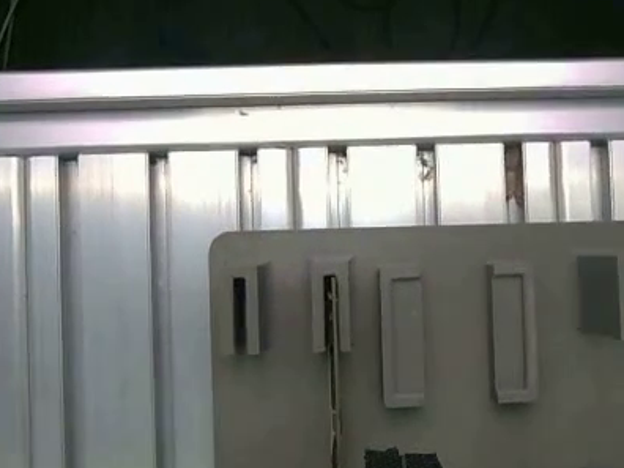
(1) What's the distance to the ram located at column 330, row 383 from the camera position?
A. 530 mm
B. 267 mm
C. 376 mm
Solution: B.
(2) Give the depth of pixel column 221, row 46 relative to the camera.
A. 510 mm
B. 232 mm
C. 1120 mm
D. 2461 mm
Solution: C.
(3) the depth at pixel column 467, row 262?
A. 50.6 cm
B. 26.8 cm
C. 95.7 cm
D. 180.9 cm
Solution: B.
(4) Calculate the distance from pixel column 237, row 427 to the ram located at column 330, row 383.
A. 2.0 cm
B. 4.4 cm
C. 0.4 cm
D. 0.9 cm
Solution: B.
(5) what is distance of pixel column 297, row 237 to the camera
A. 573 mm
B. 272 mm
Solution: B.
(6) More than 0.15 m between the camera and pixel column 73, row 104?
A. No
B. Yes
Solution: B.
